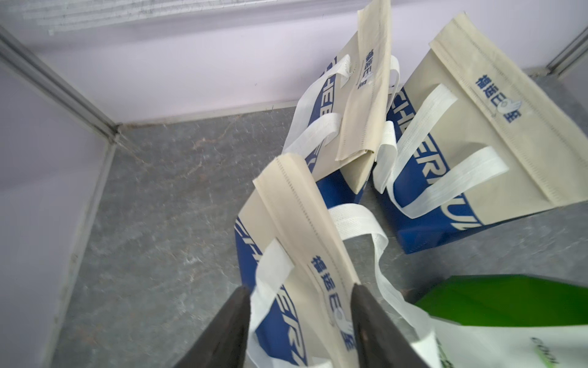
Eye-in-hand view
Input: Would you say the bag near (x=454, y=194) is left or right of the gripper?
Output: Right.
